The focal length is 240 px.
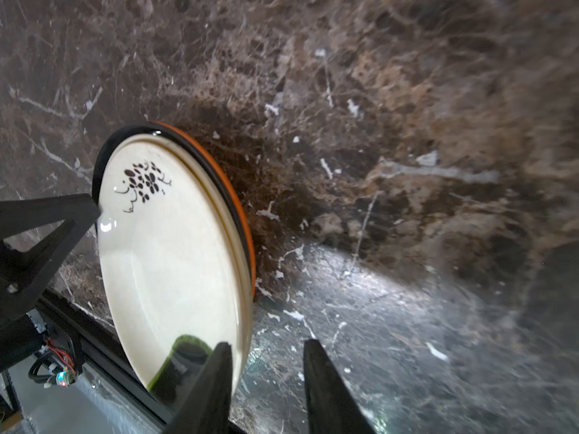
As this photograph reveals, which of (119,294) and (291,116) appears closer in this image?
(291,116)

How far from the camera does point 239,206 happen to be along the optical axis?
12.1 cm

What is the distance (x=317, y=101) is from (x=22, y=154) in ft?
1.131

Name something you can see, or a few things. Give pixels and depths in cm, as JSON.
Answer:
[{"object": "cream floral plate", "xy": [169, 255], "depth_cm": 15.8}]

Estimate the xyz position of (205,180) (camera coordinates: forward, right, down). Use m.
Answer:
(0.117, -0.042, -0.017)

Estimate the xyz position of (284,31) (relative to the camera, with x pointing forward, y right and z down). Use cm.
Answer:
(11.4, -0.3, -8.2)

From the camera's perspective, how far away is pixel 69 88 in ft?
0.615

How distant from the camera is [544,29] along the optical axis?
0.279 feet

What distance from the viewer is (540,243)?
0.099 m

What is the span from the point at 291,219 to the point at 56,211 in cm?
15.1

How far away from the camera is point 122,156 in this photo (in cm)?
13.9

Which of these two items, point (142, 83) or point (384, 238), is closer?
point (384, 238)

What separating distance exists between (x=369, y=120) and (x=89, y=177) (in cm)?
23.9

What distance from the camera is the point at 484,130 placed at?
0.318 feet

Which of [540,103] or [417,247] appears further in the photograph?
[417,247]

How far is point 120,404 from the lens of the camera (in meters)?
0.288

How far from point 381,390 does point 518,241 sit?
0.324ft

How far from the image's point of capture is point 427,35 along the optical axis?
0.096 meters
